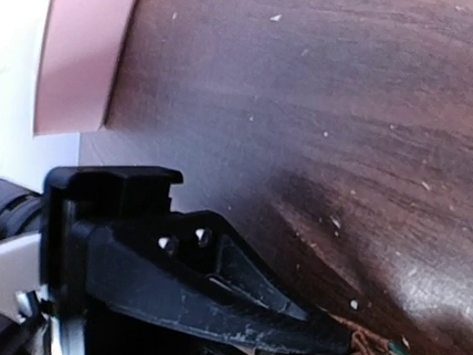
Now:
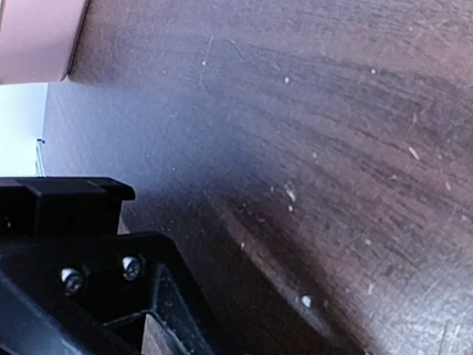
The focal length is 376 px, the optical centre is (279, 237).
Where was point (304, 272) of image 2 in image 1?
[351, 281]
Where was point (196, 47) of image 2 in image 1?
[242, 104]
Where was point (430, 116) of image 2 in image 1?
[435, 158]
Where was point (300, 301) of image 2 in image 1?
[348, 304]
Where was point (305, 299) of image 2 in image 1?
[353, 302]
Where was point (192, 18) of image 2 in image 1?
[235, 79]
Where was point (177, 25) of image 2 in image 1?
[221, 85]
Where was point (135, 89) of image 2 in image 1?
[183, 139]
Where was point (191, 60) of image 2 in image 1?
[239, 115]
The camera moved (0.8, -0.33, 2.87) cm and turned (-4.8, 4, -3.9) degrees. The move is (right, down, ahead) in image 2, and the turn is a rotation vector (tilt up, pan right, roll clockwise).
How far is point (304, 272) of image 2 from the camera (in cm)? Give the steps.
In image 1: (351, 281)
Lens distortion: small
Without the rotation = (351, 281) rotated by (4.8, -4, 3.9) degrees = (322, 253)
Shift in y = 253 - 272 = -19 px
Pixels from centre = 253 - 237 = 16 px
Depth = (focal length · move down - pixels from centre · move ahead) / shift = (376 · (-0.33) - 16 · 2.87) / (-19) = (-124.08 - 45.92) / (-19) = -170 / (-19) = 8.9 cm
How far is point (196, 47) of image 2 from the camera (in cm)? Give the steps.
In image 1: (242, 104)
Lens distortion: too large to triangulate
Depth by eye ≈ 12.6 cm
